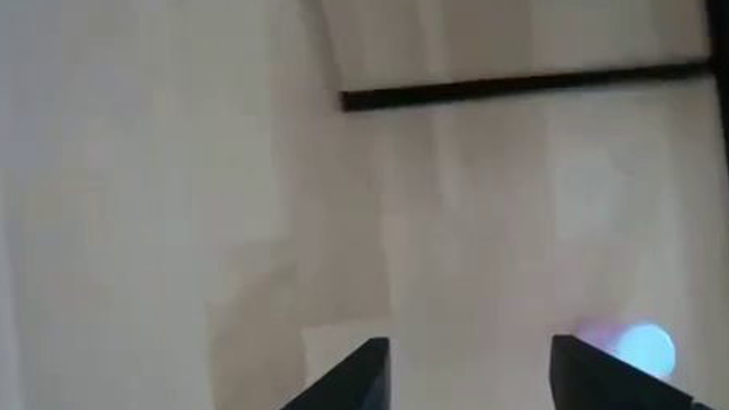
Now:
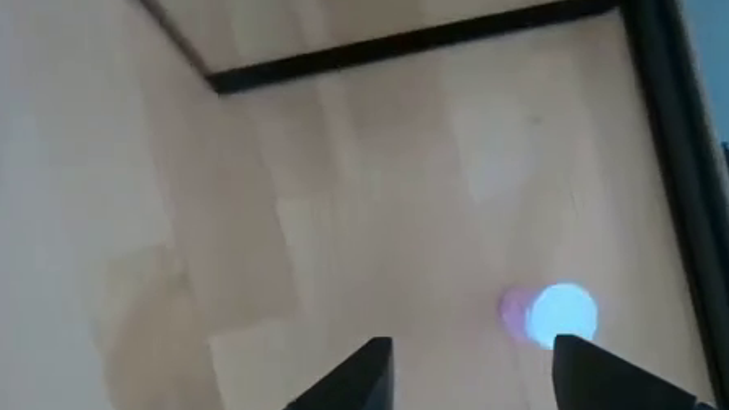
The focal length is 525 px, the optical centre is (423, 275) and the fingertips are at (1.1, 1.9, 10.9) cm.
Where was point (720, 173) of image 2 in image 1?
out of view
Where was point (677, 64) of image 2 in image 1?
out of view
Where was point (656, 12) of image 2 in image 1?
out of view
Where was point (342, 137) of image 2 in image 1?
[448, 164]
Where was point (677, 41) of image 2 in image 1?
out of view
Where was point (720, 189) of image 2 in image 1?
out of view
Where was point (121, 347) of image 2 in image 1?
[225, 331]
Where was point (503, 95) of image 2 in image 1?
[599, 144]
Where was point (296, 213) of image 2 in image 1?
[398, 228]
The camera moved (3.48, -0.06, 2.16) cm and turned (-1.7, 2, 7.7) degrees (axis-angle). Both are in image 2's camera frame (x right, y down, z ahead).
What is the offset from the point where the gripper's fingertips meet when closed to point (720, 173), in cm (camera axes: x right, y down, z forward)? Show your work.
Match in image 1: out of view, so can't triangulate
Estimated depth ≈ 25.9 cm
Right of the camera ≈ 14.8 cm
Down from the camera ≈ -5.1 cm
From the fingertips = (right, down, depth) - fingertips = (14.8, -5.1, 25.9) - (1.1, 1.9, 10.9) = (13.7, -7.0, 15.0) cm
Would the fingertips close on that exact spot? no
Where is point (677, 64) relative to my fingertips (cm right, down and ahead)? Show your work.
Match in image 1: out of view, so can't triangulate
Estimated depth ≈ 26.3 cm
Right of the camera ≈ 12.9 cm
Down from the camera ≈ -10.7 cm
From the fingertips = (right, down, depth) - fingertips = (12.9, -10.7, 26.3) - (1.1, 1.9, 10.9) = (11.8, -12.6, 15.4) cm
Would the fingertips close on that exact spot? no
